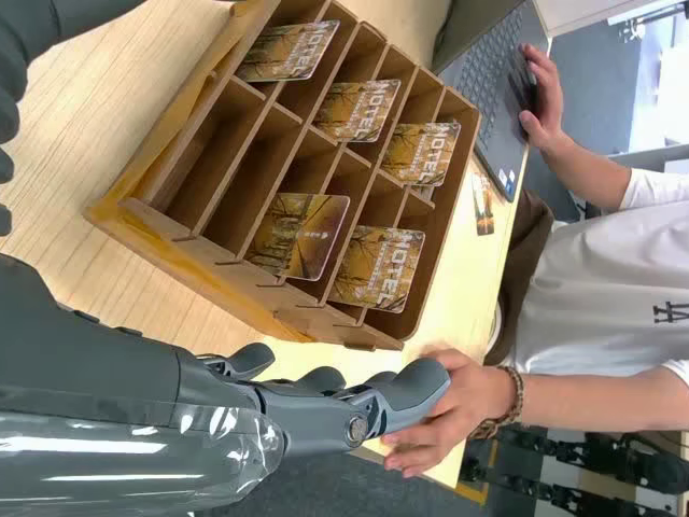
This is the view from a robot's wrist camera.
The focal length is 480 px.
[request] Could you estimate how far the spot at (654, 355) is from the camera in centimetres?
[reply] 66.7
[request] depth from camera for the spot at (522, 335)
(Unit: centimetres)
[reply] 77.8
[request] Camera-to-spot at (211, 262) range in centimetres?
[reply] 24.9
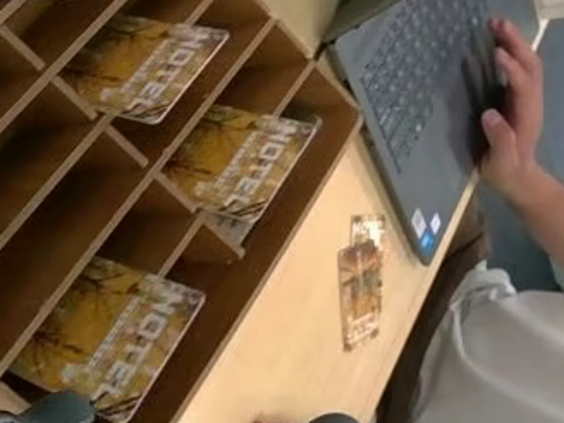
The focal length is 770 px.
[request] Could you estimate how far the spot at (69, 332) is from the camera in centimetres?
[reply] 25.1
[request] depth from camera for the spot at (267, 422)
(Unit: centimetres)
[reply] 51.8
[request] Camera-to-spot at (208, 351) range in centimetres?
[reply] 26.4
